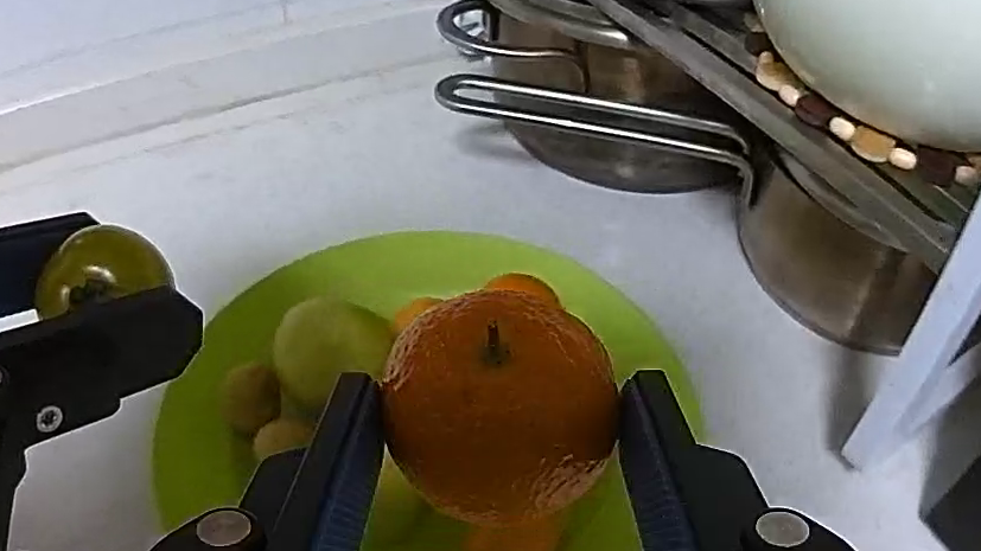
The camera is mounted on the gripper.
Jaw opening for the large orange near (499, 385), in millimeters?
37 mm.
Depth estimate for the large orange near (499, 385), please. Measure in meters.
0.107 m.
